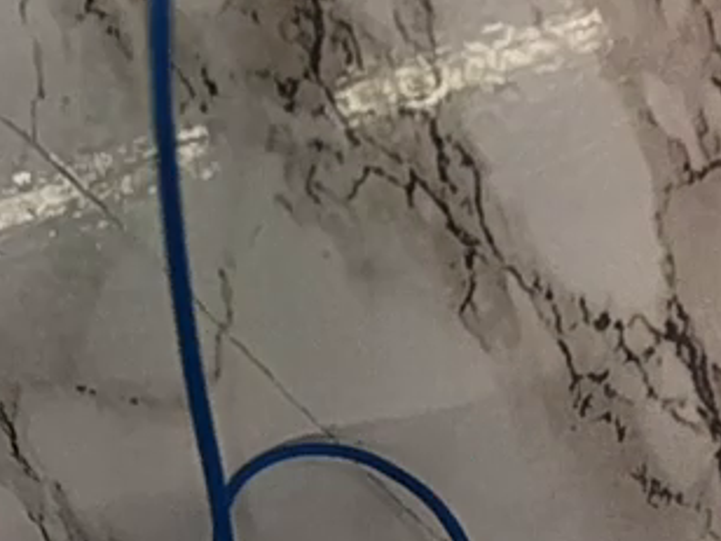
Q: Guess how far the point at (120, 420) is from the lens.
[A] 232 mm
[B] 57 mm
[C] 116 mm
A: C
Q: How far into the scene is the point at (169, 258), counting from the camera?
[A] 27 mm
[B] 55 mm
[C] 112 mm
[D] 13 mm
A: C
Q: The point at (235, 382) closer than 150 mm to the lens?
[A] No
[B] Yes
A: B
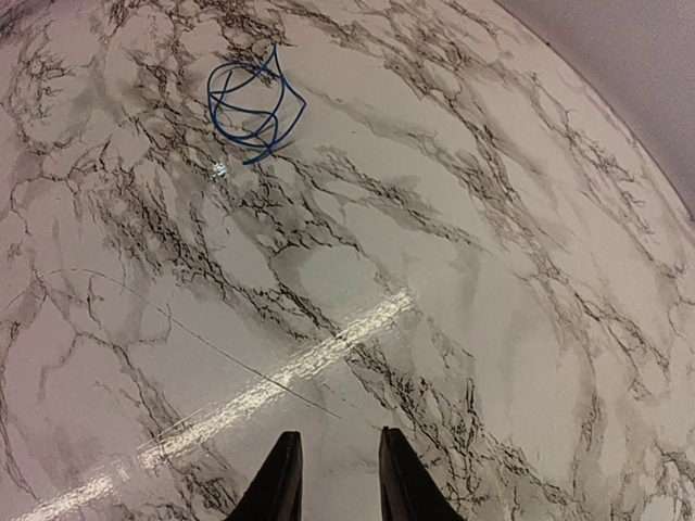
Q: Guess how far the point at (27, 115) is from the lens.
[A] 248 mm
[B] 129 mm
[C] 67 mm
A: A
Q: How far into the scene is the point at (538, 321), counting from the camera?
[A] 224 mm
[B] 456 mm
A: A
Q: The point at (251, 409) closer than 90 mm to the lens?
[A] Yes
[B] No
A: B
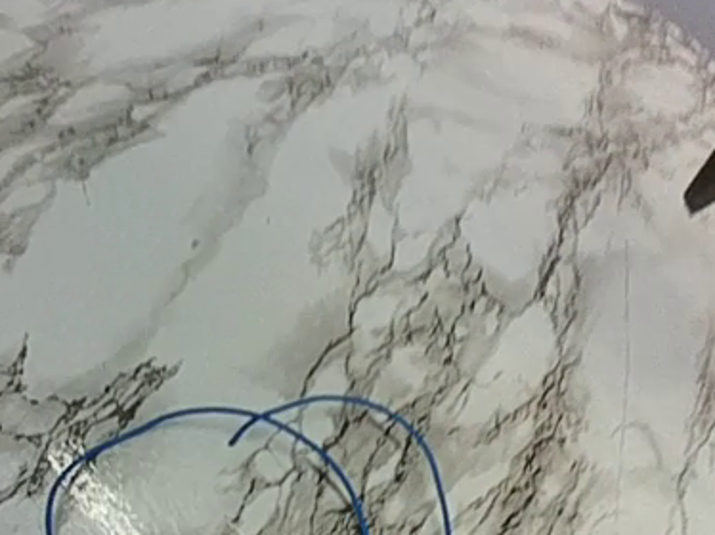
Q: Guess how far the point at (117, 304) is from the lens.
[A] 405 mm
[B] 131 mm
[C] 712 mm
[D] 231 mm
A: D
Q: How far into the scene is the point at (704, 386), counting from the camera?
[A] 287 mm
[B] 150 mm
A: A
Q: The point at (165, 258) closer than 200 mm to the lens?
[A] Yes
[B] No
A: B
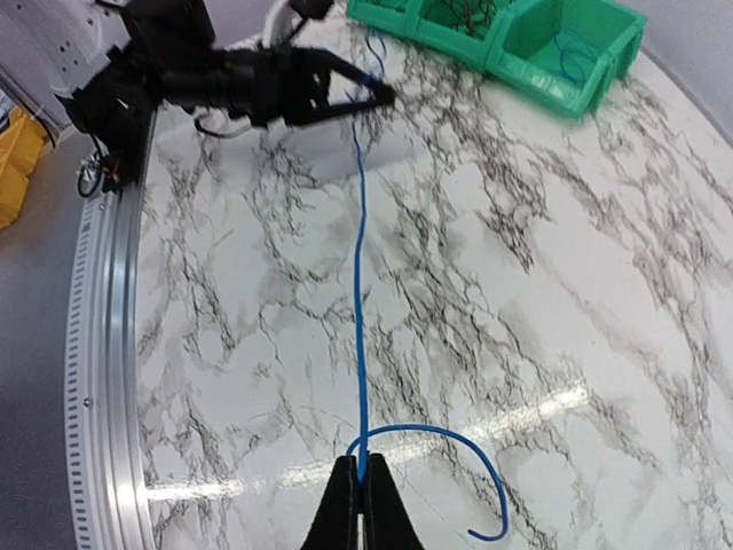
Q: Guess how far the point at (522, 499) is from the lens.
[A] 233 mm
[B] 134 mm
A: A
Q: How far into the scene is the point at (221, 398), counting from the camera?
[A] 512 mm
[B] 319 mm
[C] 823 mm
A: B
Q: The point at (233, 128) closer than 700 mm to the lens?
[A] Yes
[B] No
A: A
